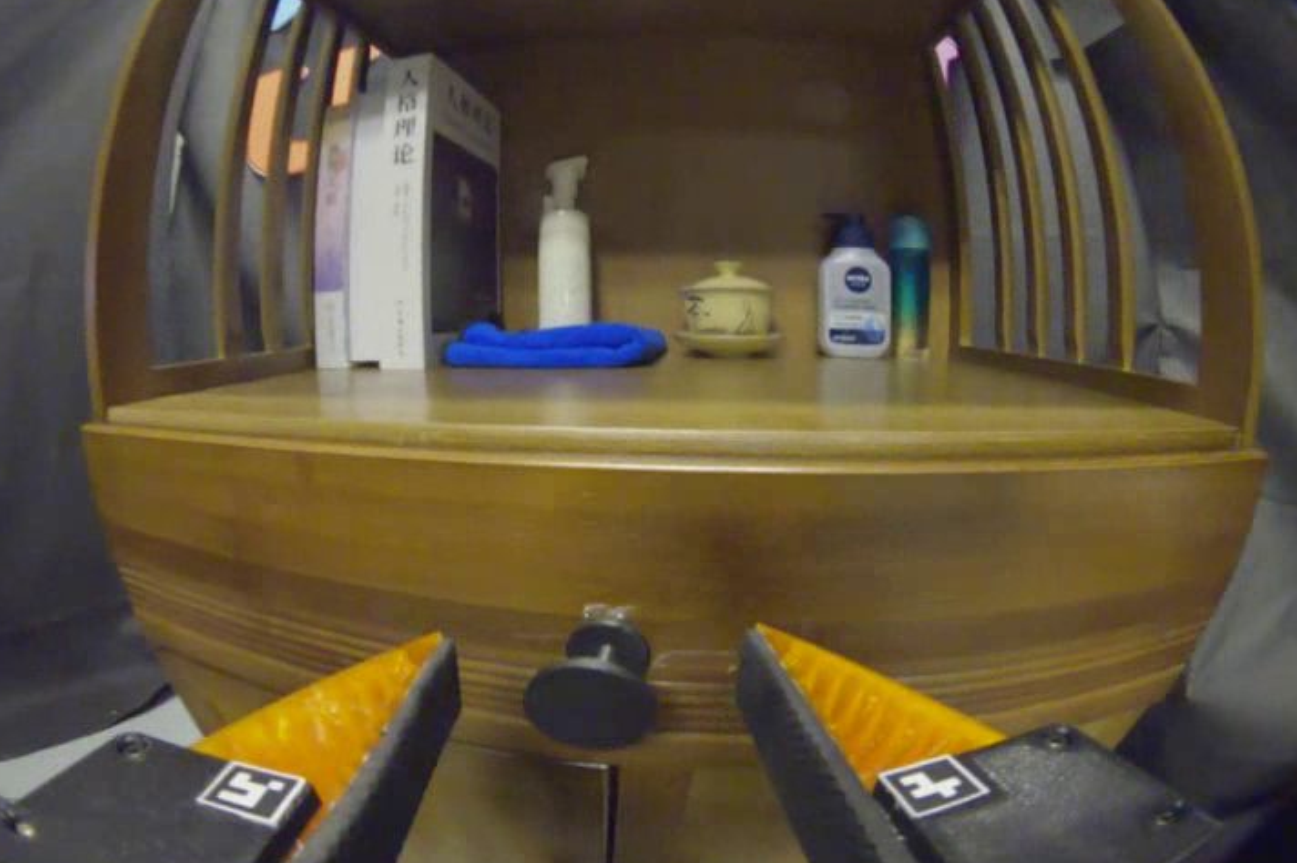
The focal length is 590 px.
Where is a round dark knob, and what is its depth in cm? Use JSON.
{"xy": [587, 690], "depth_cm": 13.9}
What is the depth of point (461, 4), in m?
0.396
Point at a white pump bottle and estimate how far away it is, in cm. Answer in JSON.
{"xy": [561, 253], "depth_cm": 47.6}
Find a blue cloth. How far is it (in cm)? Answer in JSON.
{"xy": [578, 345], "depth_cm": 38.8}
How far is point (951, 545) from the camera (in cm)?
16.0
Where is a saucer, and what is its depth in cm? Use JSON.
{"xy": [724, 345], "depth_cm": 43.9}
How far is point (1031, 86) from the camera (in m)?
0.251
